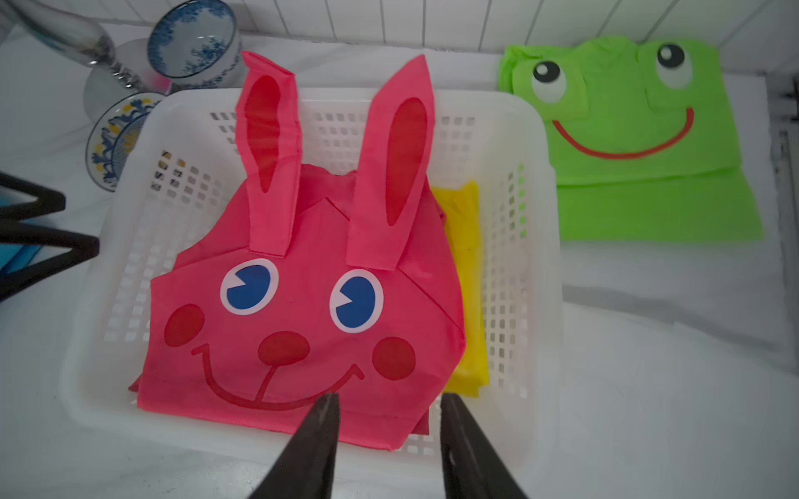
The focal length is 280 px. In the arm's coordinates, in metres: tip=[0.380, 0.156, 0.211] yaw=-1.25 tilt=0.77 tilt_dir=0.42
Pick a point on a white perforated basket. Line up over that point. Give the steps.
White perforated basket: at (184, 170)
Spot straight below the gripper: (409, 372)
Error right in the image ≈ -0.222 m
Error up in the image ≈ 0.173 m
Image right, in the arm's axes = (cos(yaw), sin(yaw)) = (cos(-1.25), sin(-1.25)) = (0.315, -0.949)
Image up, in the arm's axes = (-sin(yaw), cos(yaw)) = (0.949, 0.315)
Move = error right * image right + error up * image up = -0.222 * (0.315, -0.949) + 0.173 * (0.949, 0.315) = (0.094, 0.265) m
New position = tip + move = (0.380, 0.156) + (0.094, 0.265) = (0.474, 0.421) m
Distance to move = sqrt(0.094^2 + 0.265^2) = 0.281 m
Lined up before the move (within 0.02 m)? 0.281 >= 0.02, so no
